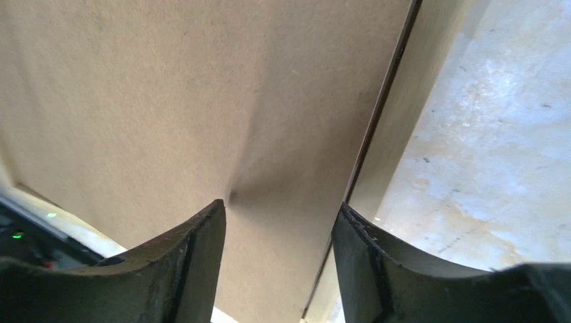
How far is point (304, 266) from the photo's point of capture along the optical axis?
18.5 centimetres

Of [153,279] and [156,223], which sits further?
[156,223]

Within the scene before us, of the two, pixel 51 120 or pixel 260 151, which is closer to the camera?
pixel 260 151

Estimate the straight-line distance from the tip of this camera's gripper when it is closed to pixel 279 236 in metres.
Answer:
0.040

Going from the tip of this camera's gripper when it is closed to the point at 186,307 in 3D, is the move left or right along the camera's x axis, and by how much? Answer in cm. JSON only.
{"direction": "left", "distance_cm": 2.5}

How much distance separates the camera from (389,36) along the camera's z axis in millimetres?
114

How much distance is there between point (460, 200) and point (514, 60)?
67 mm

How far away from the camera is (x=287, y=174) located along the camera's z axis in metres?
0.159

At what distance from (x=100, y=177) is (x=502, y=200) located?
0.877 feet

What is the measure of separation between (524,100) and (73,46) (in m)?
0.243

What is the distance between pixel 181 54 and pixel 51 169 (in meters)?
0.191

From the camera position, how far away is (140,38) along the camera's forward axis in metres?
0.158

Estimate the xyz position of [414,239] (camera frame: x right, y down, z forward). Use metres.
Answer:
(0.073, 0.043, 0.165)

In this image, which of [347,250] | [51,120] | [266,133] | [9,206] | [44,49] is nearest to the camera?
[347,250]

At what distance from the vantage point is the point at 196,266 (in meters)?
0.094

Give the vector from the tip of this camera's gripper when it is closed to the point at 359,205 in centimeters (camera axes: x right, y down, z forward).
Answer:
(4.4, 0.2, 0.8)

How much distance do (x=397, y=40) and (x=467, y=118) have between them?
0.155 ft

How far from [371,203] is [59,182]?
0.267 metres

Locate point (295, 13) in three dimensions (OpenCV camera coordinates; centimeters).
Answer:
(0.4, -6.4, 12.3)

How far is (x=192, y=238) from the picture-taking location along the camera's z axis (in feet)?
0.301

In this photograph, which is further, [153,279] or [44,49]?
[44,49]

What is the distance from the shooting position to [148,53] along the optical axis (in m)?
0.161

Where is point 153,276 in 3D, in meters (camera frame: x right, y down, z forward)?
(-0.029, 0.025, 0.064)

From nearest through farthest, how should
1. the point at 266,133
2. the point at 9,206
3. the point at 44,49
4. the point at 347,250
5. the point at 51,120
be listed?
the point at 347,250, the point at 266,133, the point at 44,49, the point at 51,120, the point at 9,206

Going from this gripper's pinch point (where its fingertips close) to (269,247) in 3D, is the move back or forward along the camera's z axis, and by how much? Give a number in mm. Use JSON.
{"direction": "forward", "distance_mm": 39}

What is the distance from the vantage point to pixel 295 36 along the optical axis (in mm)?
127

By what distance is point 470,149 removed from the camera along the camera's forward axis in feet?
0.433
